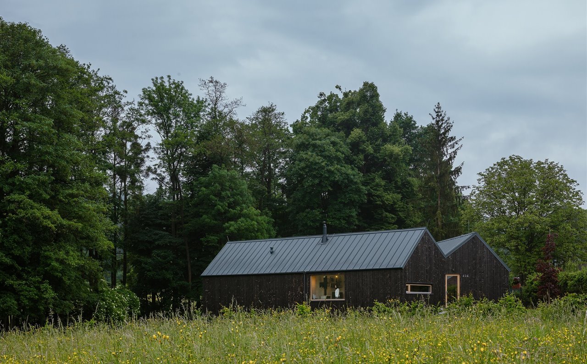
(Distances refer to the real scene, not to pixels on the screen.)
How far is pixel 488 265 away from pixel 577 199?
36.6 ft

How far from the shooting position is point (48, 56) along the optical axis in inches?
1051

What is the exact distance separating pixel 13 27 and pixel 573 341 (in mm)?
26958

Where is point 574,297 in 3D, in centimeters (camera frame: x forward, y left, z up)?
(1542, -765, -315)

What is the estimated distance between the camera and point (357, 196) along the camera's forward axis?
40781mm

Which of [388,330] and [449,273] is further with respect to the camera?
[449,273]

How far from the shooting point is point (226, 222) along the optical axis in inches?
1469

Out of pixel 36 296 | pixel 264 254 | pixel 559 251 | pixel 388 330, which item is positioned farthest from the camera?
pixel 559 251

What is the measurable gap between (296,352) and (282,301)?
66.4ft

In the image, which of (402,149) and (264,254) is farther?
(402,149)

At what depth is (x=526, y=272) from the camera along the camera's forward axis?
35969 mm

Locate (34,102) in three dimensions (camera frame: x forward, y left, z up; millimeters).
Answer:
(26656, 12188, 3718)

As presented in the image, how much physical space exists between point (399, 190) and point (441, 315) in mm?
34556

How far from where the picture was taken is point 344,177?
135 ft

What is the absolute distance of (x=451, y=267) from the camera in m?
28.1

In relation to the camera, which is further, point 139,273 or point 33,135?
point 139,273

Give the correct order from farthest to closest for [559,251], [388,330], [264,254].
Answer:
[559,251] → [264,254] → [388,330]

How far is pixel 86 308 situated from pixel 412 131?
119 feet

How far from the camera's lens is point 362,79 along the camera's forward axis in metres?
47.8

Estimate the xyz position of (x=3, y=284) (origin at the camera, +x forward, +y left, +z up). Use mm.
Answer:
(24453, 12506, -4419)

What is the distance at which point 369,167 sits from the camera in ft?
149

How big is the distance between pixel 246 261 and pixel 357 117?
21232 mm

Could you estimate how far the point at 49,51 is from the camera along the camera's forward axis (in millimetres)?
26906
